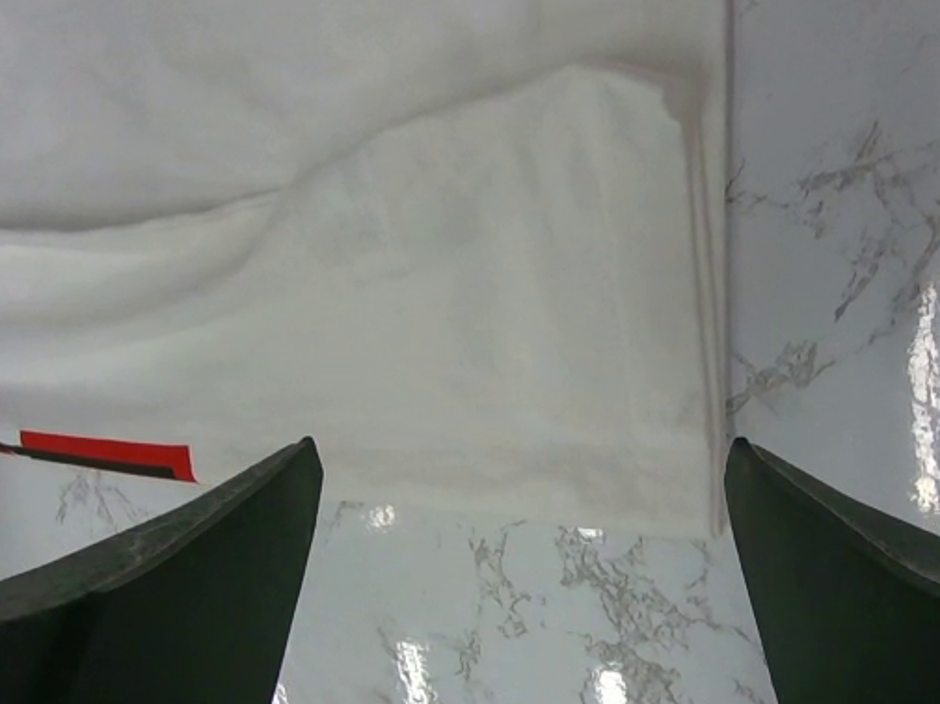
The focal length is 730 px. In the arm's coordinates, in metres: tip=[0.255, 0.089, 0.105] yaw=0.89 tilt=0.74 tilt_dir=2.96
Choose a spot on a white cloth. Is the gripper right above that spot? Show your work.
White cloth: pixel (142, 66)
Going straight down, the gripper lands at: (639, 361)
Offset right in the image: about -0.199 m
Offset up in the image: about 0.103 m
Image right, in the arm's axes = (cos(yaw), sin(yaw)) = (cos(0.89), sin(0.89)) = (0.629, 0.777)
Image up, in the arm's axes = (-sin(yaw), cos(yaw)) = (-0.777, 0.629)
Move = offset right * image right + offset up * image up = -0.199 * (0.629, 0.777) + 0.103 * (-0.777, 0.629) = (-0.205, -0.090) m
Target = tip + move = (0.255, 0.089) + (-0.205, -0.090) = (0.050, -0.001) m
Distance to move = sqrt((-0.205)^2 + (-0.090)^2) = 0.224 m
Lined up (within 0.02 m)? 0.224 >= 0.02, so no
